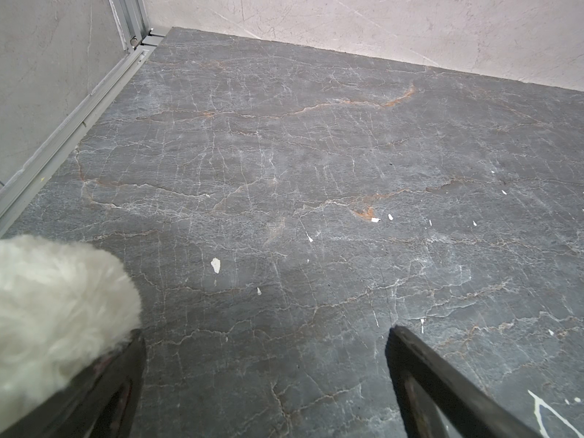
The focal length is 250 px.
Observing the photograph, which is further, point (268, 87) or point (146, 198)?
point (268, 87)

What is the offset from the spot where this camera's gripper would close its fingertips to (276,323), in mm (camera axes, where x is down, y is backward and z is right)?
(14, -59, -1)

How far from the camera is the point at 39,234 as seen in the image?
15.6 cm

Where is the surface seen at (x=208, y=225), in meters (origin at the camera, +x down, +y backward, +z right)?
(0.004, -0.182, -0.065)

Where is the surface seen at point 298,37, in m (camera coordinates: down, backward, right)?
(-0.258, -0.364, 0.008)

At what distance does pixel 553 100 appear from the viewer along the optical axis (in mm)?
361

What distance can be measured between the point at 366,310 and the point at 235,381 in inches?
3.55

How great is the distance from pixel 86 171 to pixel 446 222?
1.004 feet

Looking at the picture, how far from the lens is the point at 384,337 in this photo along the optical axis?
0.534 ft

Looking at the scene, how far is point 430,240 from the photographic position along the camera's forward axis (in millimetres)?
208

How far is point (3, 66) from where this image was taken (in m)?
0.198

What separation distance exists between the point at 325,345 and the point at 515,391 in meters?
0.111

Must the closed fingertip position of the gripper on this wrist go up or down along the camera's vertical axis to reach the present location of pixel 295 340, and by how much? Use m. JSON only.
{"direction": "down", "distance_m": 0.022}

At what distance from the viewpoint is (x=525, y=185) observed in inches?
10.25

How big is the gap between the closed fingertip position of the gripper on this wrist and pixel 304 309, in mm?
70

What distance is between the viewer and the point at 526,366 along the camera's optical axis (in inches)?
6.64

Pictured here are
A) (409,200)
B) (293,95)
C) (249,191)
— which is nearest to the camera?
(249,191)

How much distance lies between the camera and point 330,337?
15.7 cm

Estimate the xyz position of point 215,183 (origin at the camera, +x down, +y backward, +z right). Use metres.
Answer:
(-0.029, -0.204, -0.066)

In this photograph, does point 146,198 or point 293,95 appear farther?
point 293,95

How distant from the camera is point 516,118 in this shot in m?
0.324

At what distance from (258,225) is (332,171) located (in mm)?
89

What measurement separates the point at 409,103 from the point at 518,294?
0.715 feet

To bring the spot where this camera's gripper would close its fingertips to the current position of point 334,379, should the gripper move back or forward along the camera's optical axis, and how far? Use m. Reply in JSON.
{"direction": "forward", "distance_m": 0.050}

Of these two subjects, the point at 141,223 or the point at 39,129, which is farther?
the point at 39,129

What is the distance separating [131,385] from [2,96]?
0.298 m

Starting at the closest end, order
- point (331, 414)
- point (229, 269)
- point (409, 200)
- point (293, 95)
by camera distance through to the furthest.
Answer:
point (331, 414), point (229, 269), point (409, 200), point (293, 95)
